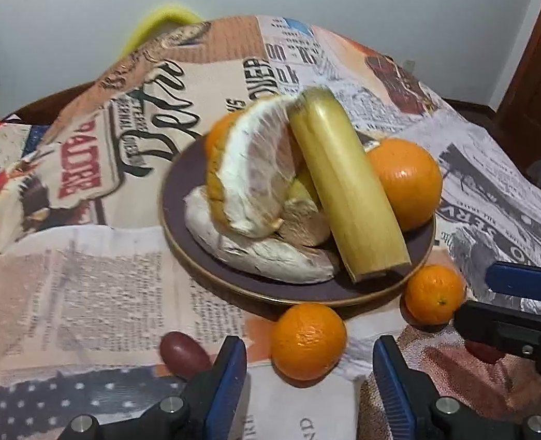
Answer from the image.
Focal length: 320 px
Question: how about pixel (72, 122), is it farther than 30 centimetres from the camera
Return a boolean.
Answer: true

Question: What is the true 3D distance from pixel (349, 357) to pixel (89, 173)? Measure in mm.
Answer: Roughly 251 millimetres in a straight line.

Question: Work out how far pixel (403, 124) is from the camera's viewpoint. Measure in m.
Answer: That's 0.349 metres.

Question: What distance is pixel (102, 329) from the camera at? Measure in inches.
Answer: That's 5.8 inches.

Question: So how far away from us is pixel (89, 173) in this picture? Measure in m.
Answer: Roughly 0.247 metres from the viewpoint.

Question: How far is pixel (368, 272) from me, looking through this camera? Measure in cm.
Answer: Somewhere near 14.9 centimetres.

